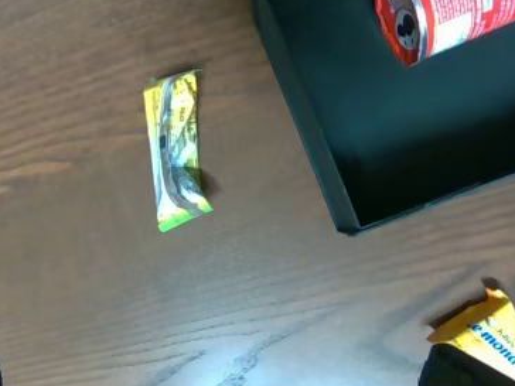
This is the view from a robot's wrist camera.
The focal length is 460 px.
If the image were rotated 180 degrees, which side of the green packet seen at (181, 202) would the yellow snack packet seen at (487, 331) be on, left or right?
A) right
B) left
B
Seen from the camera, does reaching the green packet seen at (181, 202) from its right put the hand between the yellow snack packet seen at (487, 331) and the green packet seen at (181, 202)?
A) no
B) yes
B
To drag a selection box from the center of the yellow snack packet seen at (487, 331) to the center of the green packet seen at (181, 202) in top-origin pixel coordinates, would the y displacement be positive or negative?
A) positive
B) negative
B
